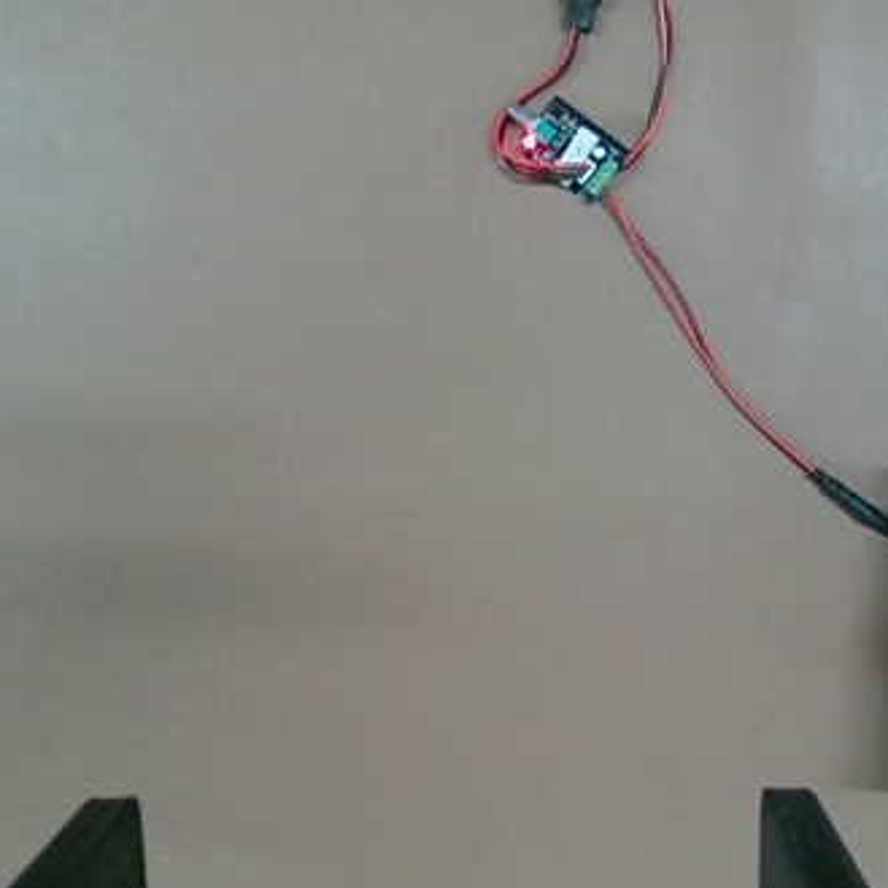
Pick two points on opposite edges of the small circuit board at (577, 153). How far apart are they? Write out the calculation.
Real size ~ 5.2 cm
Opposite edges: (532, 119), (612, 179)
Size in pixels = sqrt((612 - 532)**2 + (179 - 119)**2) = 100 px
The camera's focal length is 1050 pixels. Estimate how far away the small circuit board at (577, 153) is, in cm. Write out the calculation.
Depth = focal length * real size / size in pixels = 1050 * 5.2 / 100 = 54.6 cm
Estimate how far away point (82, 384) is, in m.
0.568
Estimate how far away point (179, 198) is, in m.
0.556
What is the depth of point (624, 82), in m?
0.550
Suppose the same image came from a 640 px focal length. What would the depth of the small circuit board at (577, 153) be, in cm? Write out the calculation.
Depth = focal length * real size / size in pixels = 640 * 5.2 / 100 = 33.3 cm
